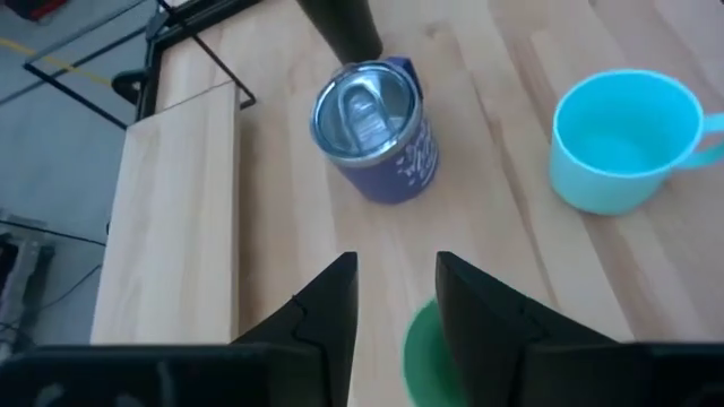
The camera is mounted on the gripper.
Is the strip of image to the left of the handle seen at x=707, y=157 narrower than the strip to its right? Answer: no
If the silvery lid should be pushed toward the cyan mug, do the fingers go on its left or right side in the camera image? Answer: left
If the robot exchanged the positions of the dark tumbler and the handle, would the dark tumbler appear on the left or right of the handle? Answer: right
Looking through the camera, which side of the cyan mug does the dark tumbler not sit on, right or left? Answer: right
